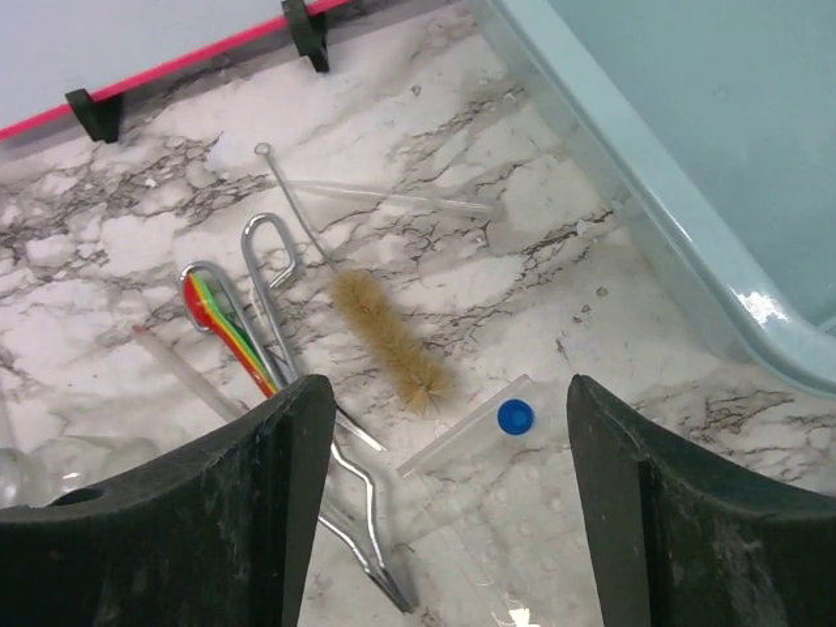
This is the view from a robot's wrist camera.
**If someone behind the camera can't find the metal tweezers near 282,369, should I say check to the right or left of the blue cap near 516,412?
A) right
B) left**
B) left

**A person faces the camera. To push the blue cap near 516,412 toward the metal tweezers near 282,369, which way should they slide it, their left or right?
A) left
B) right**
B) right

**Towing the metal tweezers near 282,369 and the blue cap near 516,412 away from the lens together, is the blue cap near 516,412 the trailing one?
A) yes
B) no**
A) yes

